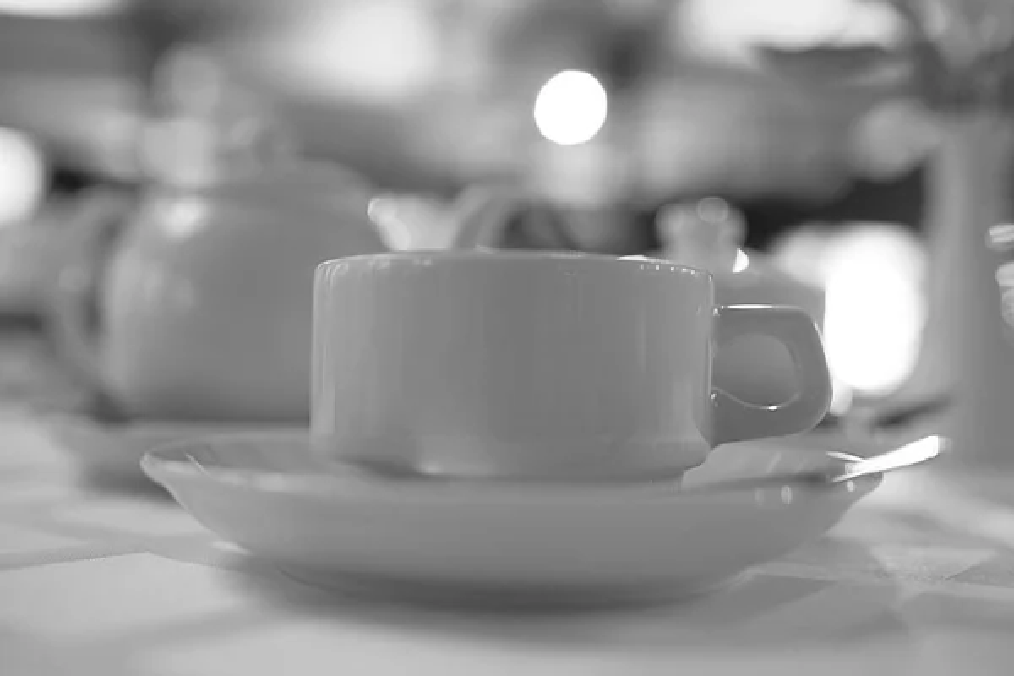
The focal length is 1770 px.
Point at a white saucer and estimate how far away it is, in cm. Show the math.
Position in the image: (497, 521)
Endpoints: (142, 465), (837, 521)
Span in pixels = sqrt((837 - 142)^2 + (521 - 465)^2) = 697 px
Real span: about 13.0 cm
Distance = focal length * real span / span in pixels = 1770 * 13.0 / 697 = 33.0 cm
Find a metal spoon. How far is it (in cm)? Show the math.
Position in the image: (842, 468)
Endpoints: (683, 492), (950, 445)
Span in pixels = sqrt((950 - 683)^2 + (492 - 445)^2) = 271 px
Real span: about 5.6 cm
Distance = focal length * real span / span in pixels = 1770 * 5.6 / 271 = 36.6 cm
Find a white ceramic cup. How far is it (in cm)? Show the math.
Position in the image: (539, 367)
Endpoints: (316, 357), (828, 377)
Span in pixels = sqrt((828 - 316)^2 + (377 - 357)^2) = 512 px
Real span: about 10.9 cm
Distance = focal length * real span / span in pixels = 1770 * 10.9 / 512 = 37.7 cm
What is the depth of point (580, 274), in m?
0.374
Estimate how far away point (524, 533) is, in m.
0.320
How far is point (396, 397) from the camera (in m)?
0.376
